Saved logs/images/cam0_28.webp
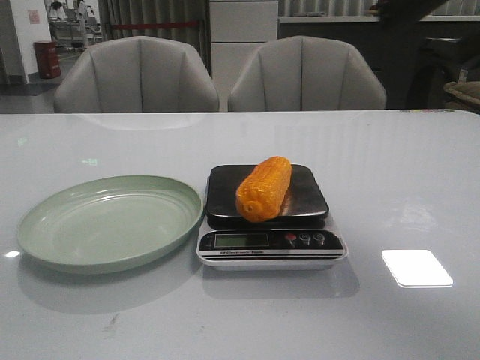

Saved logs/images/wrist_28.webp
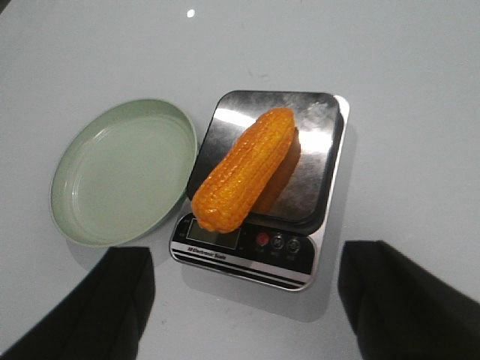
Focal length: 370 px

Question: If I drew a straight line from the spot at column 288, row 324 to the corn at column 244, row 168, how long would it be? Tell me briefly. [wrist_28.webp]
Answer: Somewhere around 13.9 cm.

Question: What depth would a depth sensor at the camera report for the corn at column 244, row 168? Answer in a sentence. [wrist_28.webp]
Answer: Its depth is about 31.7 cm.

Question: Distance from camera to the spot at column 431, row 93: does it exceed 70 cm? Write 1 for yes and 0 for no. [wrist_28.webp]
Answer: 0

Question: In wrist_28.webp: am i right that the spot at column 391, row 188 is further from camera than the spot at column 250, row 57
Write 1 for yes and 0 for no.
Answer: 0

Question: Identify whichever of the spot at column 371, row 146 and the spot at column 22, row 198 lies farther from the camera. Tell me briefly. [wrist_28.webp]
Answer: The spot at column 22, row 198.

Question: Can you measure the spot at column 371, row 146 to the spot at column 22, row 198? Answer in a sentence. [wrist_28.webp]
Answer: They're about 45.3 cm apart.

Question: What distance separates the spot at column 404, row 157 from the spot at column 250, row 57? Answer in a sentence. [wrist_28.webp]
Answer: It's about 23.7 cm.

